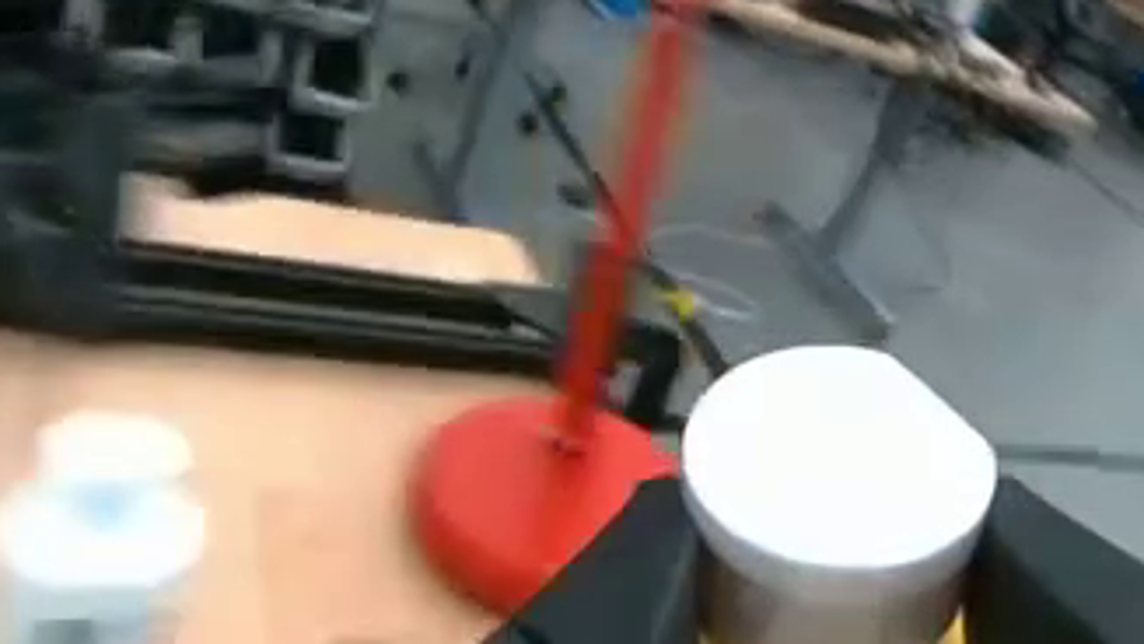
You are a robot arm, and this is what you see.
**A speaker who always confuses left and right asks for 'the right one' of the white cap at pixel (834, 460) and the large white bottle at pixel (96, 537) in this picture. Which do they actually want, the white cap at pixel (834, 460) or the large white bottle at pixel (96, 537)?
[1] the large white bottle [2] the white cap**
[1] the large white bottle

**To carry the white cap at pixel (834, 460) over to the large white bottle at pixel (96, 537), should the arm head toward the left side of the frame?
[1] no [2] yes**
[2] yes

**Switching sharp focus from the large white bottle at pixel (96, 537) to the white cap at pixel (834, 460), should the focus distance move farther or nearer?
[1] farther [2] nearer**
[2] nearer

